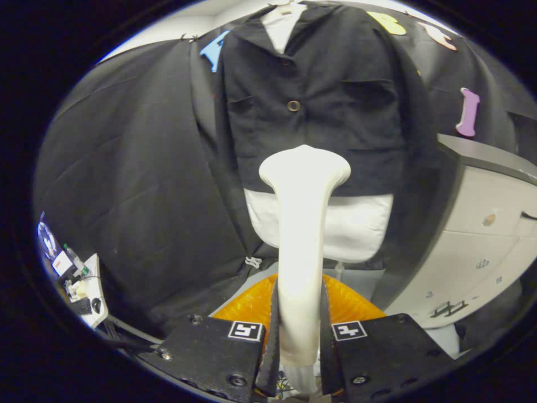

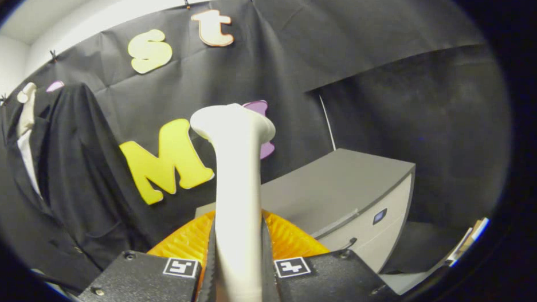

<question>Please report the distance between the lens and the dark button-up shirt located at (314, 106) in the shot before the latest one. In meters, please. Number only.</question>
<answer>0.213</answer>
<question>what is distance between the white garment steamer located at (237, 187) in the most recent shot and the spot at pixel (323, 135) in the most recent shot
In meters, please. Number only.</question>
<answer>0.790</answer>
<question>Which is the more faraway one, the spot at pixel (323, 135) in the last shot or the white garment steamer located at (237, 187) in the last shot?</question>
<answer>spot at pixel (323, 135) in the last shot</answer>
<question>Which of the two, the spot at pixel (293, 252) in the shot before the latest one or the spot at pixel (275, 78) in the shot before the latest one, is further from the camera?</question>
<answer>spot at pixel (275, 78) in the shot before the latest one</answer>
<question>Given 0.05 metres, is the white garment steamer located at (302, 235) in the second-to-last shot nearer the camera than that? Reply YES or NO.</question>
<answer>NO</answer>
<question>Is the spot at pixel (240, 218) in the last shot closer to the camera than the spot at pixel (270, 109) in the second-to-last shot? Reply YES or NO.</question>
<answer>YES</answer>
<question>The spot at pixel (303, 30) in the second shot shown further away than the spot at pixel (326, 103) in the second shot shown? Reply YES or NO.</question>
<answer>NO</answer>
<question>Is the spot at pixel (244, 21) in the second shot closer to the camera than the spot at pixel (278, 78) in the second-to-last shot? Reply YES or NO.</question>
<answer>NO</answer>
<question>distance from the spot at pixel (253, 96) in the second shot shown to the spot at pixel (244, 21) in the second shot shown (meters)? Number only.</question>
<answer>0.469</answer>
